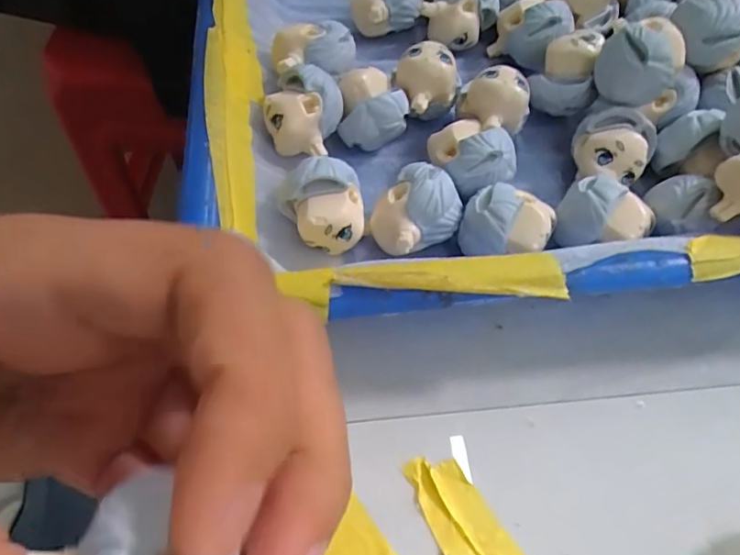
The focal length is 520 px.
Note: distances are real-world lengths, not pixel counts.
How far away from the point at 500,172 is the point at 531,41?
0.062m

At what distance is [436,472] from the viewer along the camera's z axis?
13.6cm

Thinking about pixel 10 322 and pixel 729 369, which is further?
pixel 729 369

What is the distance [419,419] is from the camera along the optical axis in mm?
143

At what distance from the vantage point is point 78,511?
0.801 feet

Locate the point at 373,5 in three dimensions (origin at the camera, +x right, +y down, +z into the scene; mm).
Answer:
(1, -97, 182)

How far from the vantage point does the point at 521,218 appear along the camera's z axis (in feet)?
0.475

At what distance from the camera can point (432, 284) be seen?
124 mm

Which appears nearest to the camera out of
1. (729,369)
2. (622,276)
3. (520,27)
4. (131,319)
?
(131,319)

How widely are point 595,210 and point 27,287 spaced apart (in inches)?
5.34

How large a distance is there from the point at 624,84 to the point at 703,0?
0.128 feet

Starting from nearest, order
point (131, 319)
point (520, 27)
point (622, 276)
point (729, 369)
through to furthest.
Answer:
point (131, 319)
point (622, 276)
point (729, 369)
point (520, 27)

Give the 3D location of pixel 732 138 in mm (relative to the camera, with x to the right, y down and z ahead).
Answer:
(106, -41, 154)

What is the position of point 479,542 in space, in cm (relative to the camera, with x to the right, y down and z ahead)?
(2.7, 6.6, 13.0)

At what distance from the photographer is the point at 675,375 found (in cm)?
15.2

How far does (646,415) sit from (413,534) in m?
0.074

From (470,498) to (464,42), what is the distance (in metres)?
0.157

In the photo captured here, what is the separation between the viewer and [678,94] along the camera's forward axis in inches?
6.68

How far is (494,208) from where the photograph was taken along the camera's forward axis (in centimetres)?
14.3

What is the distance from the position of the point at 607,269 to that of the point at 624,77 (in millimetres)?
66

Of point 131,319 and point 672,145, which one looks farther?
point 672,145

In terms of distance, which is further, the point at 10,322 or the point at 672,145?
the point at 672,145

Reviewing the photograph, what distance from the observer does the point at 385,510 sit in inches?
5.22
